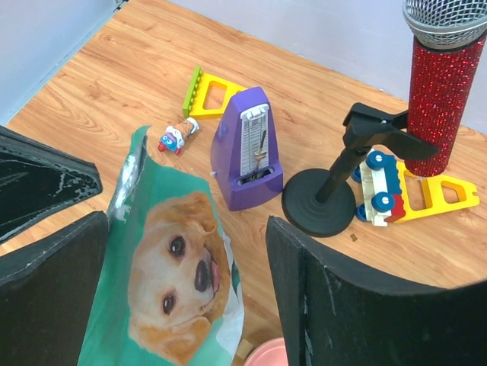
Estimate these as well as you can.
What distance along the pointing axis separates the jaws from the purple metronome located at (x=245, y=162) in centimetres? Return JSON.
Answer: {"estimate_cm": 21.6}
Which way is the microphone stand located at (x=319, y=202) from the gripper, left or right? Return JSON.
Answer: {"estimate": "right"}
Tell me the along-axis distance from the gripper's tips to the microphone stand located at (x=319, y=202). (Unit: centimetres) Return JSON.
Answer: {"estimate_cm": 20.9}
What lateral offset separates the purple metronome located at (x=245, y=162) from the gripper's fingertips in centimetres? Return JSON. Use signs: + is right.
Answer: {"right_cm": 6.8}
